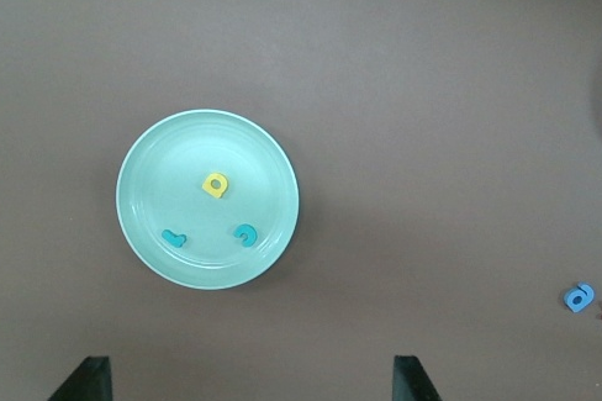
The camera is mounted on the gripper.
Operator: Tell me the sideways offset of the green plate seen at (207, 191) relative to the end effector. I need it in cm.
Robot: left by 7.5 centimeters
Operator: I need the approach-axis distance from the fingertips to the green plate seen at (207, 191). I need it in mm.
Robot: 370 millimeters
